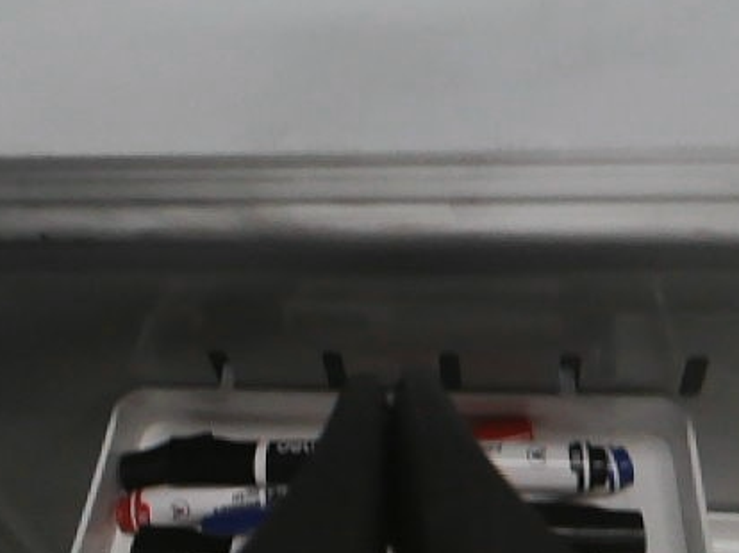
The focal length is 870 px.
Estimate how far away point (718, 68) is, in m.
0.170
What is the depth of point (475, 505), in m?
0.081
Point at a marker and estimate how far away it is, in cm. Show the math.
Location: (536, 466)
Opposite edges: (556, 443), (556, 493)
Apparent size = 493 - 443 = 50 px
Physical size: about 1.6 cm
Depth = focal length * physical size / apparent size = 870 * 1.6 / 50 = 27.8 cm
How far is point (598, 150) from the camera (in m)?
0.172
